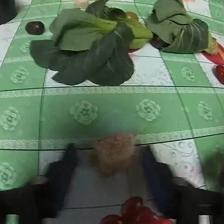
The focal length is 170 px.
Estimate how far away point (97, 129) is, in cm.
14.1
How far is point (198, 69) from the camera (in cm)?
20.0
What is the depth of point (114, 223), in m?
0.104
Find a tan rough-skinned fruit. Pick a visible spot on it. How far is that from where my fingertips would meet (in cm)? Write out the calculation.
Where the fingertips would meet: at (108, 152), depth ≈ 13.1 cm
Tan rough-skinned fruit: at (114, 156), depth ≈ 11.4 cm
Forward = object depth − fingertip depth = 11.4 − 13.1 = -1.7 cm
Right of the fingertips ≈ 0.4 cm
Down from the fingertips ≈ -0.2 cm
Distance = √(forward² + right² + down²) = √((-1.7)² + 0.4² + (-0.2)²) = 1.8 cm
